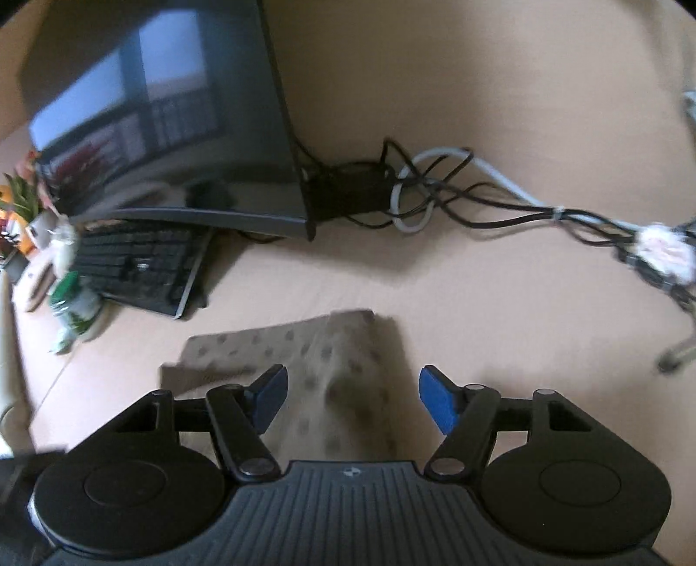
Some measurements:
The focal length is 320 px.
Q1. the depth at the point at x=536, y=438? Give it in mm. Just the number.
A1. 61

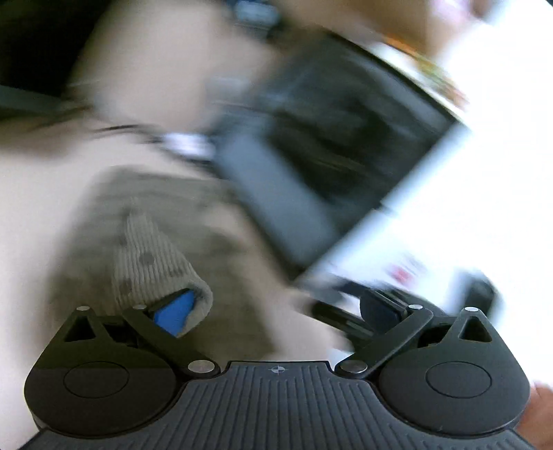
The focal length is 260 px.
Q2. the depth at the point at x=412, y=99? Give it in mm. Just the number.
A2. 332

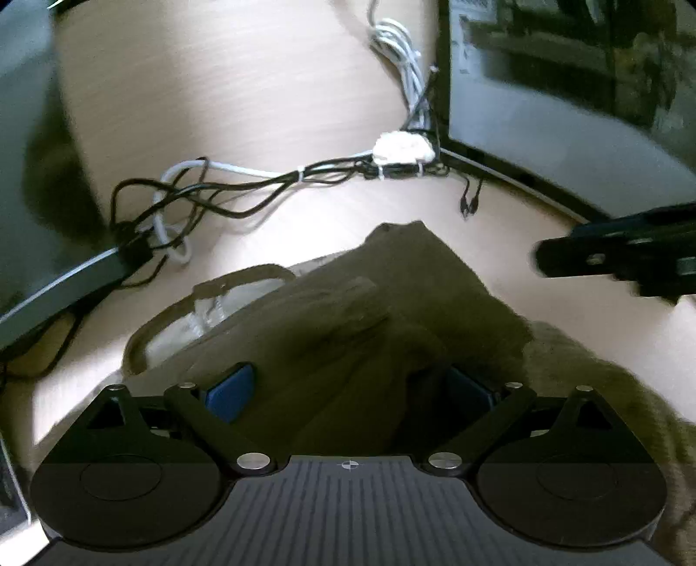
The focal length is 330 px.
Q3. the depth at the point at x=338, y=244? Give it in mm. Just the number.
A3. 280

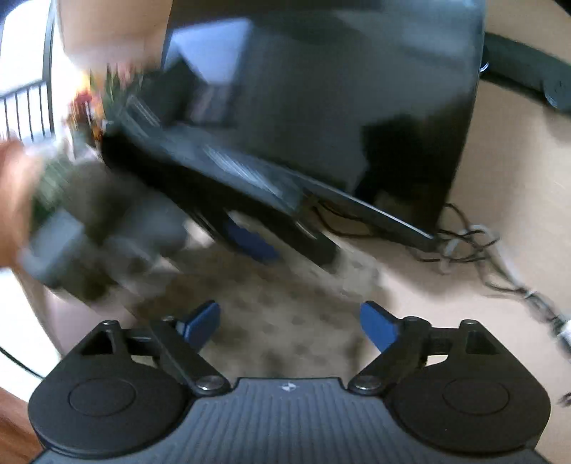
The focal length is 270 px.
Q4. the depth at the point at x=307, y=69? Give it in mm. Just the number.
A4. 249

